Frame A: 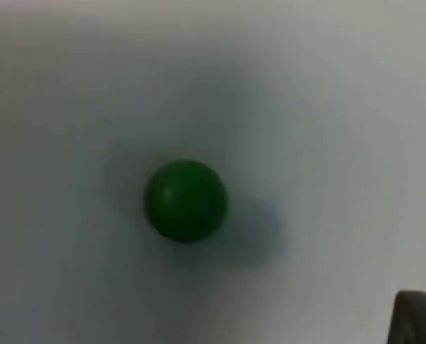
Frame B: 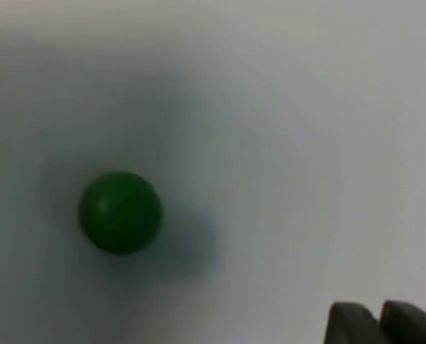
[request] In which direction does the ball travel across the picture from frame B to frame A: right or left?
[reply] right
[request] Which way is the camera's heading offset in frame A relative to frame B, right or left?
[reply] left
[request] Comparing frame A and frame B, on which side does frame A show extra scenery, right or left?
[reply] left
